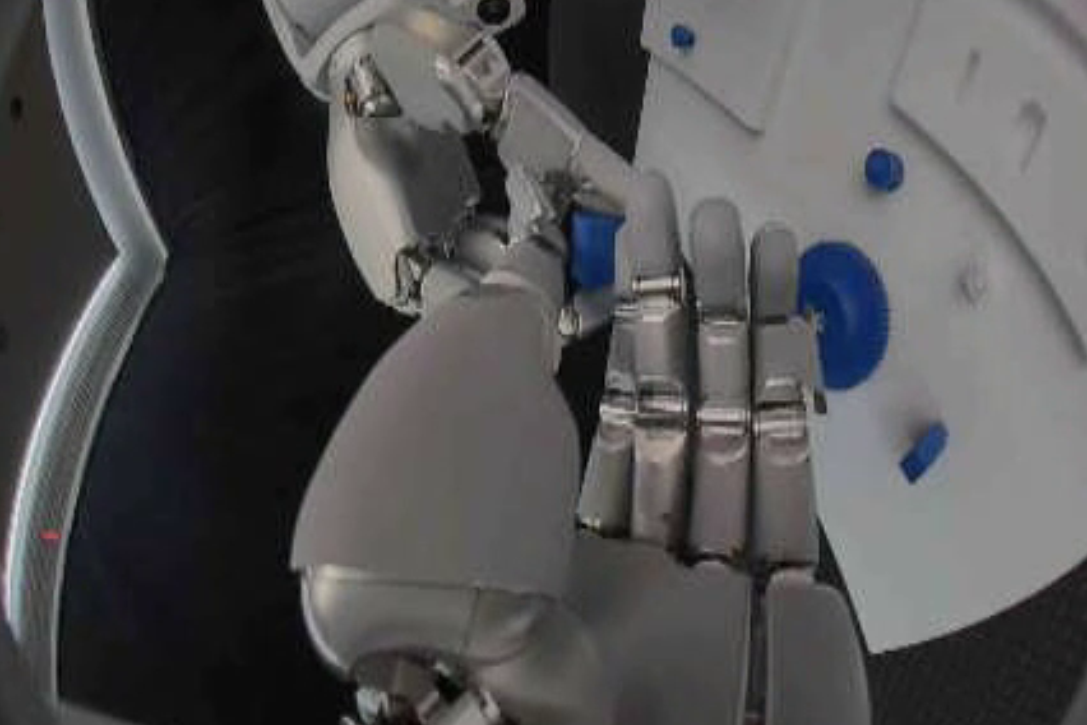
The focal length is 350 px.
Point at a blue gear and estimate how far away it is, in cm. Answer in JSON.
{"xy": [840, 317], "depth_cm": 13.2}
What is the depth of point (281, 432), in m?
0.728
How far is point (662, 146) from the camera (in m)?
0.286
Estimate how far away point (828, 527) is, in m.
0.167
